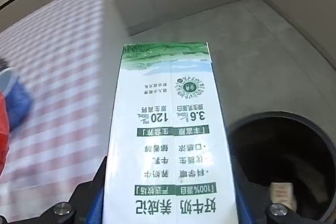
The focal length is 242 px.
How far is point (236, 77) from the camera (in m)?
1.391
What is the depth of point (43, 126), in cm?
26.6
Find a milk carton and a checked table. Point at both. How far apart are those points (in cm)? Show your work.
Milk carton: at (172, 163), depth ≈ 9.1 cm
Checked table: at (56, 81), depth ≈ 31.8 cm
Offset across the image ≈ 16.8 cm
Depth offset = 31.8 - 9.1 = 22.7 cm
Total distance = sqrt(offset across the image^2 + depth offset^2) = sqrt(16.8^2 + 22.7^2) = 28.2 cm
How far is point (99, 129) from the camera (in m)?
0.239
